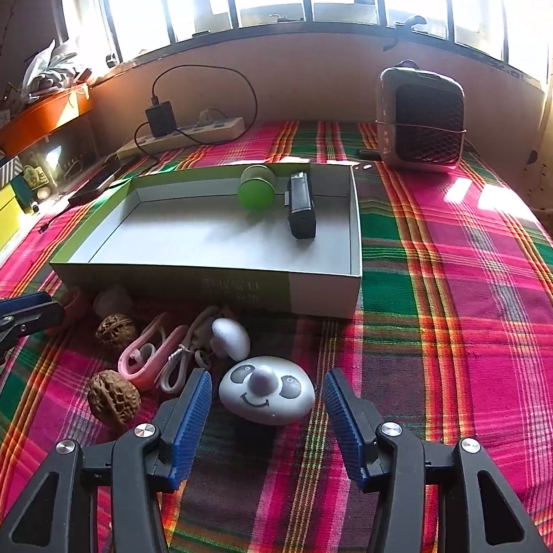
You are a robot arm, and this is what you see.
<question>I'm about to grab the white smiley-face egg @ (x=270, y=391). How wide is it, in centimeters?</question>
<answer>Approximately 4.4 cm</answer>
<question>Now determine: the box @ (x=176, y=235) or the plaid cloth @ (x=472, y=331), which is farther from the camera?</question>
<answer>The box</answer>
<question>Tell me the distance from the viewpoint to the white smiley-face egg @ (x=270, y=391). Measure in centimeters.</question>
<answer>Approximately 11.8 cm</answer>
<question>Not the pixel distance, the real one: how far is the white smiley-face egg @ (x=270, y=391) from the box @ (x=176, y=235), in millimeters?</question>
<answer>Approximately 178 mm</answer>
